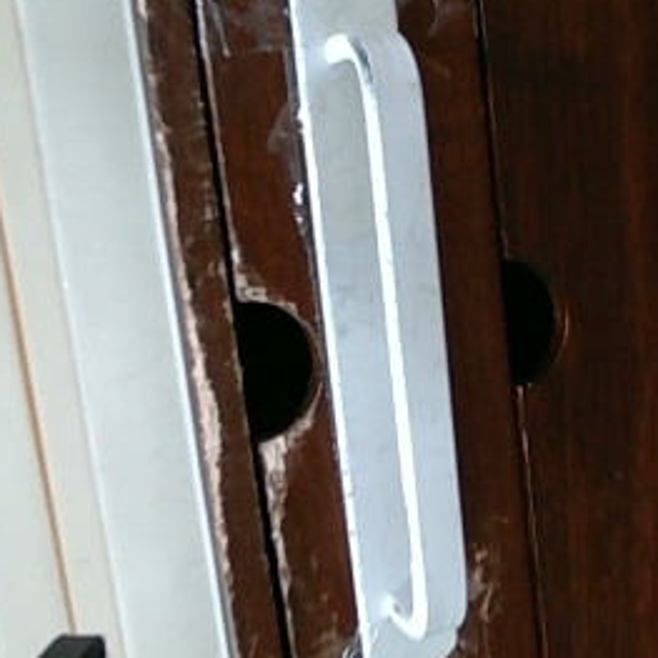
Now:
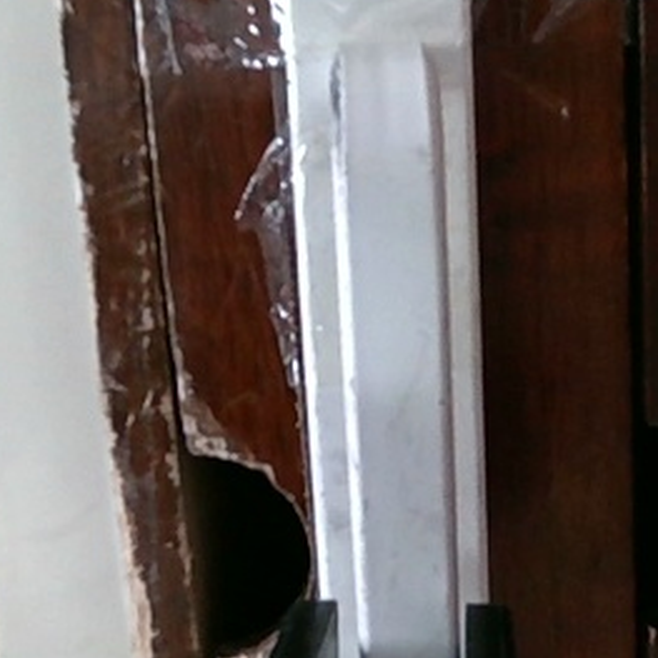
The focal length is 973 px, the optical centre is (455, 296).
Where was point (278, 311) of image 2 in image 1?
[296, 202]
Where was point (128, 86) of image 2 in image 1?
[190, 64]
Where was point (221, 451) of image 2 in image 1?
[261, 296]
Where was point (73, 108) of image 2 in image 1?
[155, 77]
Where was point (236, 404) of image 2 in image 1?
[271, 263]
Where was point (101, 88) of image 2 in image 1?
[172, 65]
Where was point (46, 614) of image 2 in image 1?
[129, 435]
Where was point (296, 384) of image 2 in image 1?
[308, 247]
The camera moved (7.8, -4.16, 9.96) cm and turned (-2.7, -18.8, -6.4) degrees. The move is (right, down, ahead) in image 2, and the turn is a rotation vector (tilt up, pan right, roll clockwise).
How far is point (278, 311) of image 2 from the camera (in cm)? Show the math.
Match in image 1: (296, 202)
Lens distortion: small
With the camera's turn undone = (296, 202) rotated by (2.7, 18.8, 6.4) degrees = (632, 156)
Disparity in x = 632 - 278 = 354 px
Pixels from centre = 632 - 455 = 177 px
Depth = (focal length * move right - pixels from centre * move ahead) / disparity = (973 * 7.8 - 177 * 9.96) / 354 = (7589.4 - 1762.92) / 354 = 5826.48 / 354 = 16.5 cm
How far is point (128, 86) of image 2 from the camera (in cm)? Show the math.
Match in image 1: (190, 64)
Lens distortion: small
With the camera's turn undone = (190, 64) rotated by (2.7, 18.8, 6.4) degrees = (543, 12)
Disparity in x = 543 - 128 = 415 px
Pixels from centre = 543 - 455 = 88 px
Depth = (focal length * move right - pixels from centre * move ahead) / disparity = (973 * 7.8 - 88 * 9.96) / 415 = (7589.4 - 876.48) / 415 = 6712.92 / 415 = 16.2 cm
